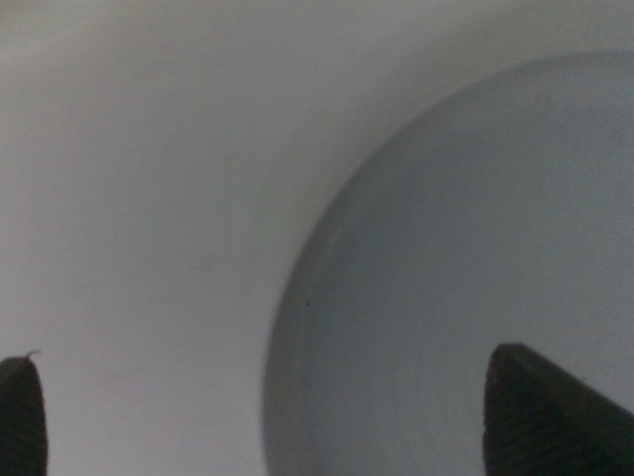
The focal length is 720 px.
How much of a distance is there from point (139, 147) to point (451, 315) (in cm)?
10.1

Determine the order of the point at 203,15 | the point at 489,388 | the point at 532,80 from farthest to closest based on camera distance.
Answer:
the point at 532,80
the point at 203,15
the point at 489,388

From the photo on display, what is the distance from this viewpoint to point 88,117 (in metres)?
0.19

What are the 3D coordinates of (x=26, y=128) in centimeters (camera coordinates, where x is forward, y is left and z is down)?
(18.4, 7.6, -2.9)

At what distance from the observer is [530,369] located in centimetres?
10.8

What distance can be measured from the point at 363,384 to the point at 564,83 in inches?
4.05

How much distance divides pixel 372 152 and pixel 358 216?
18 millimetres

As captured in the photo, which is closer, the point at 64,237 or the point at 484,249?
the point at 64,237

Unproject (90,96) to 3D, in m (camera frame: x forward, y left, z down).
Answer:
(0.187, 0.060, -0.038)

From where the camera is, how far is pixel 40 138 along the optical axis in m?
0.19

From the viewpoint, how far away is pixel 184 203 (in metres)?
0.20

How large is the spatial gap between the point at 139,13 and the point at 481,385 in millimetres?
143

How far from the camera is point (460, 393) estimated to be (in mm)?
218

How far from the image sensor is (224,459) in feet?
0.68

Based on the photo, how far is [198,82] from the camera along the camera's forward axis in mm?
192

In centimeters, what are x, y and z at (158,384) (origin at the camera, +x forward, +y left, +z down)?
(20.2, 4.5, 4.1)

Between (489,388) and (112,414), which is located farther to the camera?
(112,414)

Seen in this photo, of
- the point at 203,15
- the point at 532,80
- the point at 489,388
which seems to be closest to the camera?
the point at 489,388

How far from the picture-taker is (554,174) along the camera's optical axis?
0.21 meters

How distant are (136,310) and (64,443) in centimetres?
4.2

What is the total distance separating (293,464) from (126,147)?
0.10 meters

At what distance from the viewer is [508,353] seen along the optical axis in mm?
114
